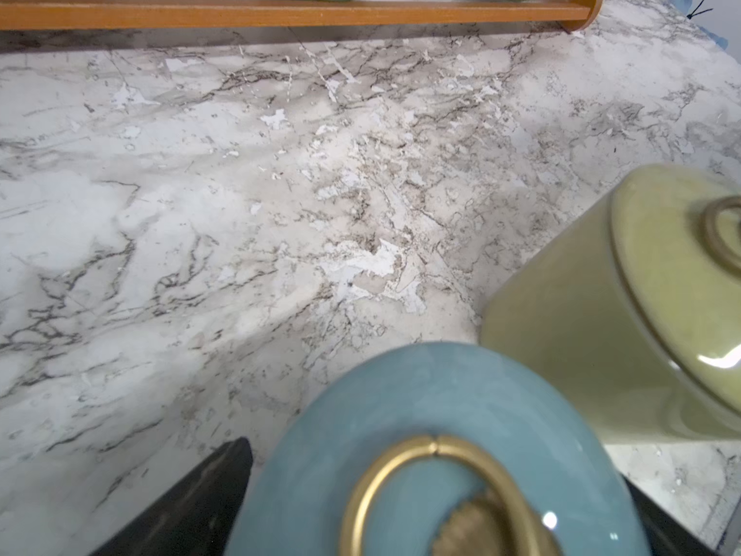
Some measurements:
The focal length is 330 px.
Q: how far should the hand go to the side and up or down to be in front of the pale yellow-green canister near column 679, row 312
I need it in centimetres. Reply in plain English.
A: Adjust 6.4 cm right and 4.6 cm up.
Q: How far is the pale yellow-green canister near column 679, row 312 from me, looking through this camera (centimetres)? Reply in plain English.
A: Somewhere near 7.6 cm.
